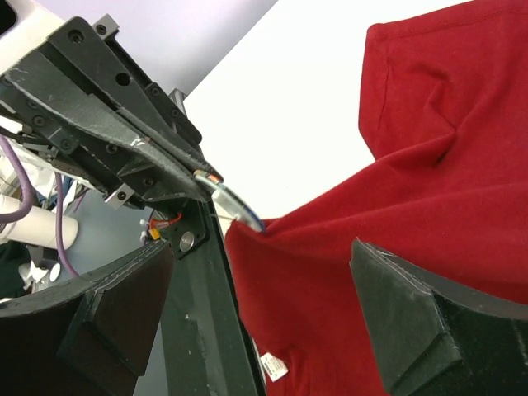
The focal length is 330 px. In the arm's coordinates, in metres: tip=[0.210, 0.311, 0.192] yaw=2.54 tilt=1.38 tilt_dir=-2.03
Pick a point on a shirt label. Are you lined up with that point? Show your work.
Shirt label: pixel (275, 367)
Where the gripper would land, going straight down: (384, 295)
Offset right in the image: about -0.117 m
Offset up in the image: about -0.059 m
Image right, in the arm's axes = (cos(yaw), sin(yaw)) = (cos(2.54), sin(2.54)) = (-0.824, 0.566)
Image up, in the arm's axes = (-sin(yaw), cos(yaw)) = (-0.566, -0.824)
Move = offset right * image right + offset up * image up = -0.117 * (-0.824, 0.566) + (-0.059) * (-0.566, -0.824) = (0.130, -0.018) m
Goal = tip + move = (0.210, 0.311) + (0.130, -0.018) = (0.340, 0.293) m
Length of the move = sqrt(0.130^2 + (-0.018)^2) = 0.131 m
Lined up (within 0.02 m)? 0.131 >= 0.02, so no
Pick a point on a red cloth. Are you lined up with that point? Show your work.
Red cloth: pixel (440, 200)
Where the gripper would land, going straight down: (384, 295)
Offset right in the image: about 0.064 m
Offset up in the image: about 0.069 m
Image right, in the arm's axes = (cos(yaw), sin(yaw)) = (cos(2.54), sin(2.54)) = (-0.824, 0.566)
Image up, in the arm's axes = (-sin(yaw), cos(yaw)) = (-0.566, -0.824)
Move = offset right * image right + offset up * image up = 0.064 * (-0.824, 0.566) + 0.069 * (-0.566, -0.824) = (-0.092, -0.021) m
Goal = tip + move = (0.210, 0.311) + (-0.092, -0.021) = (0.118, 0.290) m
Length of the move = sqrt((-0.092)^2 + (-0.021)^2) = 0.094 m
Lined up (within 0.02 m)? 0.094 >= 0.02, so no
